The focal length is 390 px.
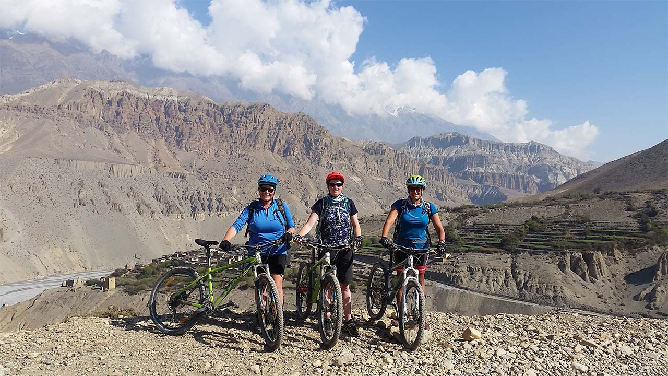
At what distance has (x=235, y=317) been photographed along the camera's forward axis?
8094mm

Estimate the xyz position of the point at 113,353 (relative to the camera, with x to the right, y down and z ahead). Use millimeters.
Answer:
(-3490, 2623, 6117)

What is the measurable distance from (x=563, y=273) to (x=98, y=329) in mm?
50529

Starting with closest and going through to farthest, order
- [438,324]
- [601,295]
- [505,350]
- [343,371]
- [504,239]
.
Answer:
[343,371]
[505,350]
[438,324]
[601,295]
[504,239]

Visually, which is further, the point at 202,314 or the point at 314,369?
the point at 202,314

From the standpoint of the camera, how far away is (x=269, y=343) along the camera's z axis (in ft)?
20.0

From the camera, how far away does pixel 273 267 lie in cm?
675

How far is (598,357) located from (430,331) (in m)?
2.67

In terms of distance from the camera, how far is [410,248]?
21.0ft

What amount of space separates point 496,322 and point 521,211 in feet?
247

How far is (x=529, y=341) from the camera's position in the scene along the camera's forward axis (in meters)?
6.86

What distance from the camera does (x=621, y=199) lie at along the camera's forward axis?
70125 mm

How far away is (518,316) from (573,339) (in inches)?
93.5

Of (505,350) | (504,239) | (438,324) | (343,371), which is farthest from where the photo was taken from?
(504,239)

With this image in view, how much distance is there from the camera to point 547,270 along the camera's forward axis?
153ft

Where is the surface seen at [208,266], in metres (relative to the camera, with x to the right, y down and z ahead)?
(-2.28, 1.43, 7.02)

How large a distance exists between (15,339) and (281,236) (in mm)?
5597

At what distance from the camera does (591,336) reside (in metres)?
7.38

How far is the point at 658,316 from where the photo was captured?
35.6m

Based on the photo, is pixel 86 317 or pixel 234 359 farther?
pixel 86 317

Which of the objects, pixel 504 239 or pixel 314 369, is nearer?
pixel 314 369

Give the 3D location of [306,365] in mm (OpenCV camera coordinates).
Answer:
(-394, 2550, 5562)

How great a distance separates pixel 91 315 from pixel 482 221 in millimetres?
74837
